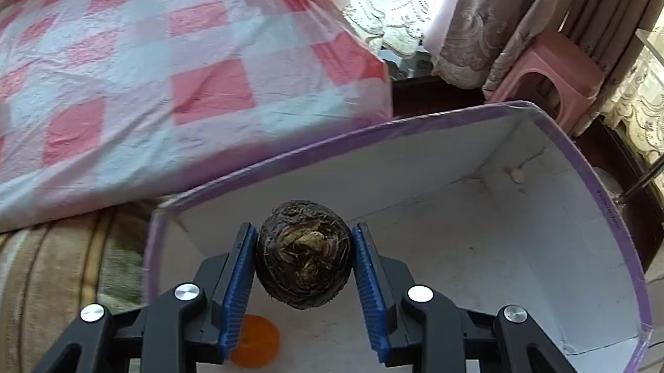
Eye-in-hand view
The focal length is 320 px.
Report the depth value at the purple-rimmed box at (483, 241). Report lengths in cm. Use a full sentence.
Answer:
The camera sees the purple-rimmed box at (483, 241) at a depth of 27.0 centimetres.
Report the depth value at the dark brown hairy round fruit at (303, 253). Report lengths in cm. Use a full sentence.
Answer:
The camera sees the dark brown hairy round fruit at (303, 253) at a depth of 10.2 centimetres.
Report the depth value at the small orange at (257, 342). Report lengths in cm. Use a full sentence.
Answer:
The camera sees the small orange at (257, 342) at a depth of 19.0 centimetres.
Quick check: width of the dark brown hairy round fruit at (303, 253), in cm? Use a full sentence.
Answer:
The breadth of the dark brown hairy round fruit at (303, 253) is about 3.5 centimetres.
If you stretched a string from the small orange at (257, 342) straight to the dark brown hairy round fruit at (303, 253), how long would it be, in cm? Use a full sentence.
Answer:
In the real scene, the small orange at (257, 342) and the dark brown hairy round fruit at (303, 253) are separated by 13.4 centimetres, point to point.
